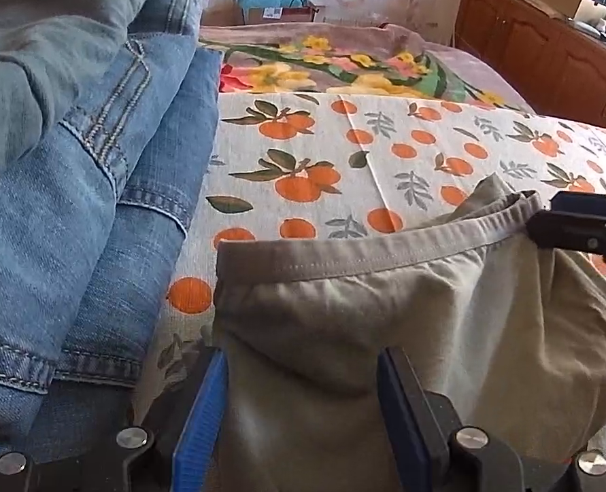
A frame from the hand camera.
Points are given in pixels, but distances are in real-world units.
1. I'm wondering how far the point at (x=517, y=135) is from the point at (x=283, y=460).
0.340 m
2. Is the point at (x=31, y=334) farther from the camera than the point at (x=369, y=213)? (yes/no)
No
3. Check whether the distance from the camera to the point at (x=517, y=135) is below 0.55 m. (yes/no)
Yes
4. Could you estimate how far the point at (x=424, y=327) is from the camera?
0.134 m
5. Checking: how far is the point at (x=424, y=327) from the point at (x=369, y=213)?
0.114 m
